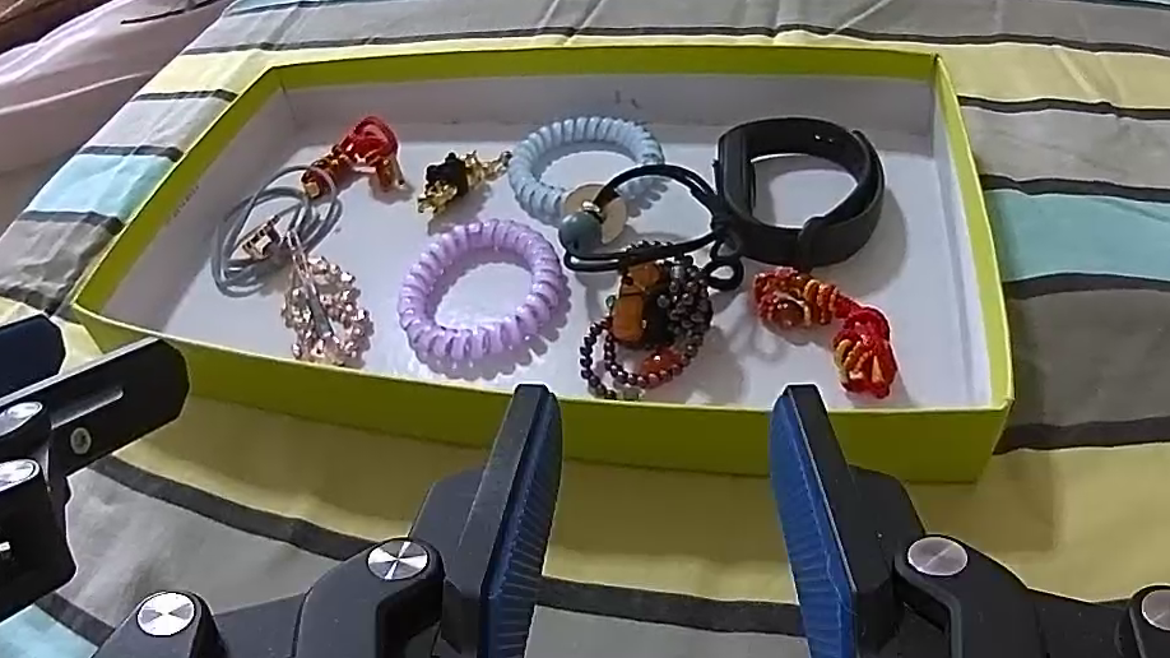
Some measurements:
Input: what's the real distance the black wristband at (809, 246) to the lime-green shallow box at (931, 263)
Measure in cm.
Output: 4.1
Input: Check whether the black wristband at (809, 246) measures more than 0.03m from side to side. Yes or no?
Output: Yes.
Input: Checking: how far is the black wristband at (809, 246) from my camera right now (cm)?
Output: 22.1
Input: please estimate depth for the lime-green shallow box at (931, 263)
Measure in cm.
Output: 23.0
